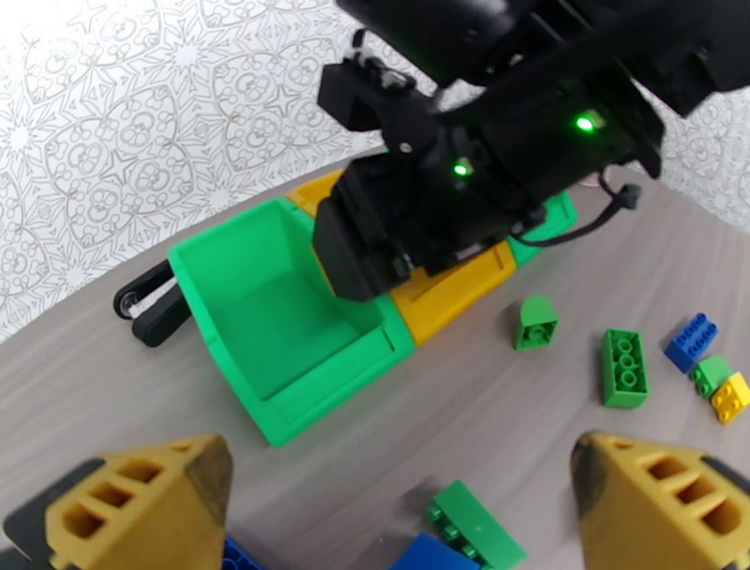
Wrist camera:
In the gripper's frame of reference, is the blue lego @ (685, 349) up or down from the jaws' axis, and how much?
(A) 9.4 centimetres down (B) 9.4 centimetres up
A
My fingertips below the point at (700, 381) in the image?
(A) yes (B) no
A
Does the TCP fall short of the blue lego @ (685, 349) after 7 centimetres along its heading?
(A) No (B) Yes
B
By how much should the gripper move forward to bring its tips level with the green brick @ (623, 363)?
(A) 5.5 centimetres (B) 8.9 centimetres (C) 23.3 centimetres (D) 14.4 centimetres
D
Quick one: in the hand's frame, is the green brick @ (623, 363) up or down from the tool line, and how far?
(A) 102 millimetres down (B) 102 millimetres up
A
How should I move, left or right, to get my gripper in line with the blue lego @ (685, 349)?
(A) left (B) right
B
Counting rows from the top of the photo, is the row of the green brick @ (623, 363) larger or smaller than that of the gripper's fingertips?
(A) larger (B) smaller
B
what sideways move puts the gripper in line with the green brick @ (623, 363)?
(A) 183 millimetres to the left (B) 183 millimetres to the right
B
